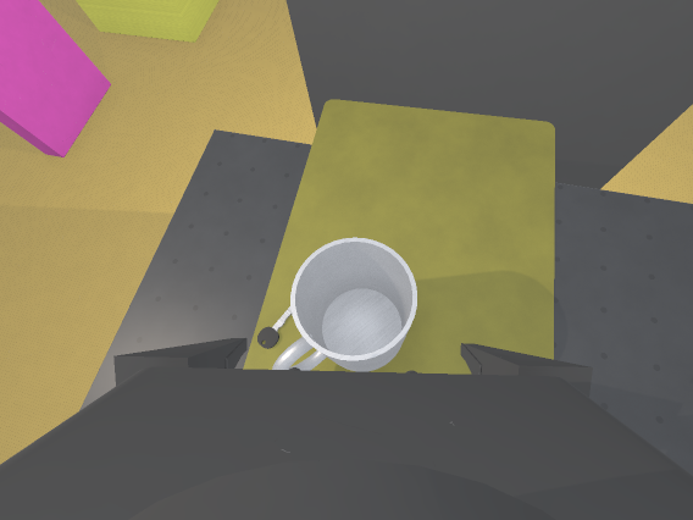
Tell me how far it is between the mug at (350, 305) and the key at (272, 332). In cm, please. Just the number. 7.8
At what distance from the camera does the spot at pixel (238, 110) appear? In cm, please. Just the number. 154.4
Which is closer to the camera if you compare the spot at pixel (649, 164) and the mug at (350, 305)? mug at (350, 305)
